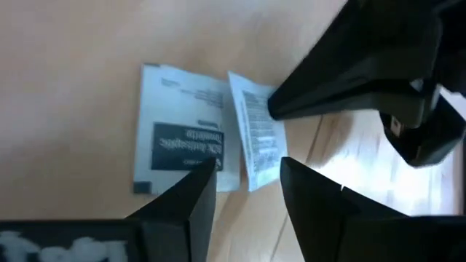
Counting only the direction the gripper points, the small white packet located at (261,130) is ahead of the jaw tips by 1.0 in.
